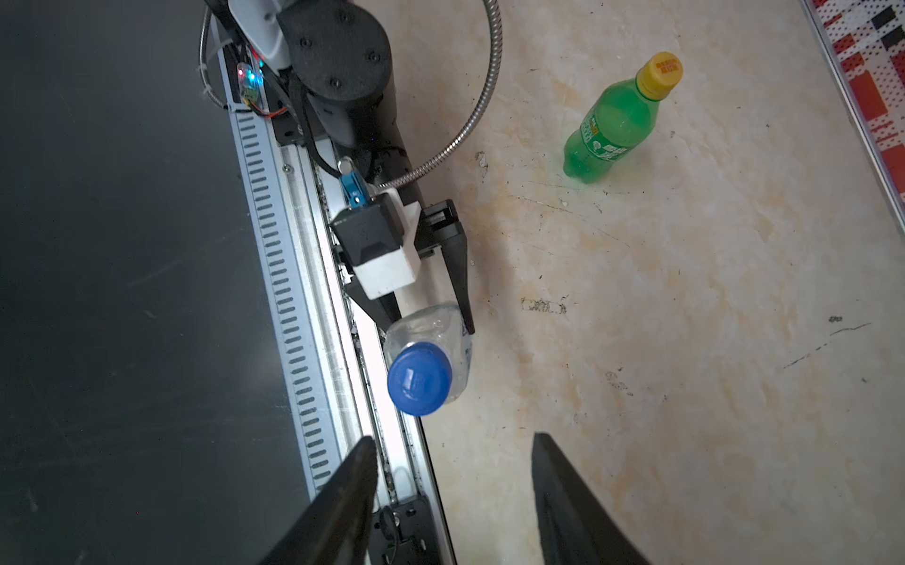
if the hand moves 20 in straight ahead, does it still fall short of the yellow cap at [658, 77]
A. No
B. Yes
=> A
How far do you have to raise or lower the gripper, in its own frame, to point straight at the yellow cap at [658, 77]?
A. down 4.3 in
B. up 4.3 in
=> B
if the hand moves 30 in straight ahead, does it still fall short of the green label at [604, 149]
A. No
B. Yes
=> A
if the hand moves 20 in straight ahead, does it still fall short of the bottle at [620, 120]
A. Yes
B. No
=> B
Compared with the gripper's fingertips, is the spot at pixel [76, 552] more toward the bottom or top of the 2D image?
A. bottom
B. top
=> A
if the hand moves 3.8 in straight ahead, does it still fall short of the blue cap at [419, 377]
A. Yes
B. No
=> B
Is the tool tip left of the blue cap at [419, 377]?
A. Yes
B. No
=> B
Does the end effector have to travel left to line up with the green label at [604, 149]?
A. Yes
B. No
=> B
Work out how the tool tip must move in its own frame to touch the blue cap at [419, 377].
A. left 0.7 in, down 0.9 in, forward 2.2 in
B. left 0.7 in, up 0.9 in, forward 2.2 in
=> A
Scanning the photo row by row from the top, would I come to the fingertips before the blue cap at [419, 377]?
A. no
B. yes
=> A
